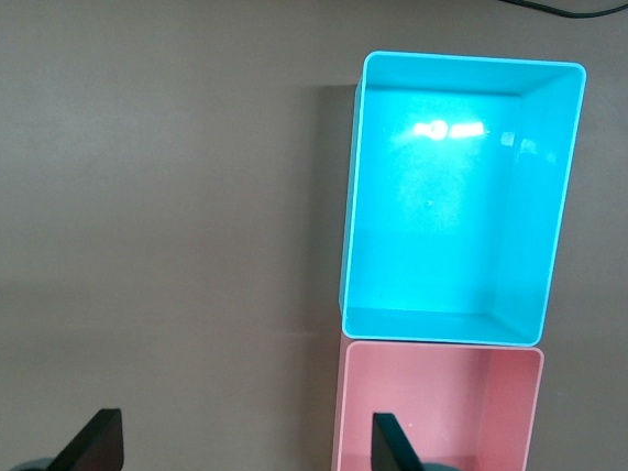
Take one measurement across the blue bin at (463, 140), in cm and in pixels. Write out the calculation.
True size ≈ 32.0 cm
Opposite edges: (450, 341), (473, 57)
Size in the image = √((473 − 450)² + (341 − 57)²) = 285 px
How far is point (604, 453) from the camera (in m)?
0.637
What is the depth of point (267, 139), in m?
0.562
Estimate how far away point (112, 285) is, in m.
0.595
